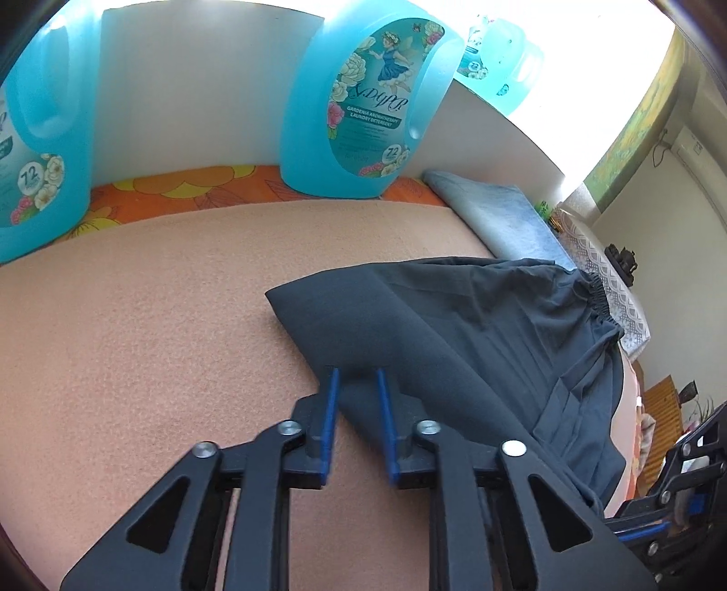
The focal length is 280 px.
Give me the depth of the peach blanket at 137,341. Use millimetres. 115 mm, roughly.
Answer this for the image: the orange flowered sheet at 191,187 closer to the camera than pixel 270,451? No
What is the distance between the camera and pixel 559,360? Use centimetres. It's roughly 22.4 cm from the lens.
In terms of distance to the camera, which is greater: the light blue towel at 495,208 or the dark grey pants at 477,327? That would be the light blue towel.
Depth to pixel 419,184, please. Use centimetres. Somewhere near 39.9 cm.
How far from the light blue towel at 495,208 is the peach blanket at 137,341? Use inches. Just about 18.9 in.
